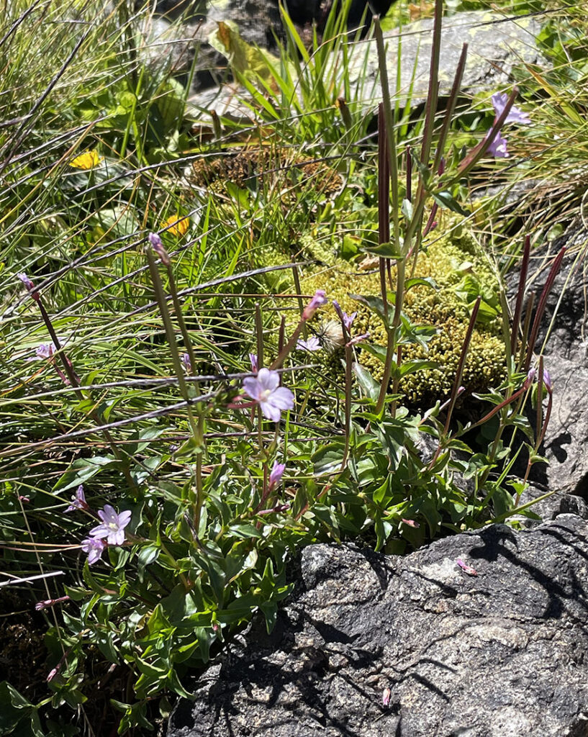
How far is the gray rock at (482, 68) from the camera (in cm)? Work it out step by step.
Endpoints: (348, 78), (538, 35)
True span: about 19.5 cm
Apparent span = sqrt((538 - 348)^2 + (78 - 35)^2) = 195 px
Focal length: about 750 px
Distance = focal length * true span / apparent span = 750 * 19.5 / 195 = 75.0 cm
